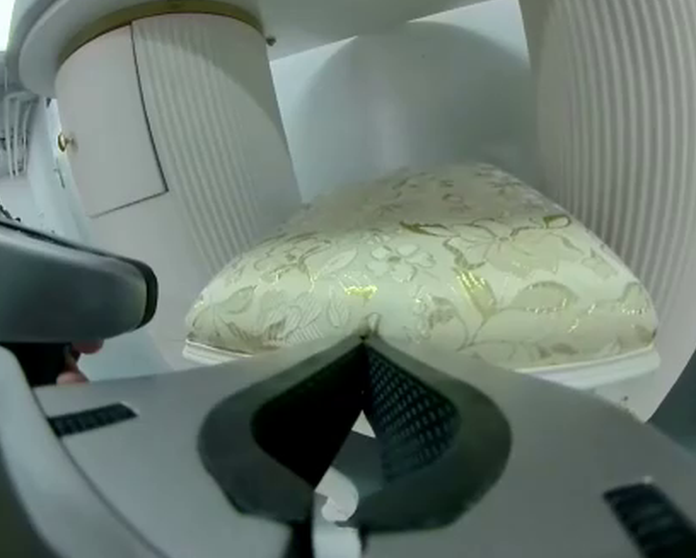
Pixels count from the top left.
<question>If you stretched a string from the spot at [548, 231] straight to the cushion located at [439, 265], how long would it be in mm? Digits only.</question>
<answer>63</answer>
<question>Camera-wise, the spot at [193, 55] or the cushion located at [439, 265], which is closer?</question>
<answer>cushion located at [439, 265]</answer>
<question>i need the depth for the spot at [548, 231]
(Unit: mm) Digits only.</question>
<answer>110</answer>
<question>Which is closer to where the photo was taken from, the spot at [261, 7] or the spot at [434, 236]?</question>
<answer>spot at [434, 236]</answer>
<question>Check which of the spot at [263, 12] and the spot at [328, 330] is farther from the camera.</question>
<answer>spot at [263, 12]</answer>
<question>I need the actual distance from the spot at [193, 98] to the spot at [193, 55], not the on-screen one. (Unit: mm) Digits only.</question>
<answer>59</answer>
<question>what is distance of the spot at [193, 98] to the camera
(Unit: mm) Digits only.</question>
<answer>249</answer>
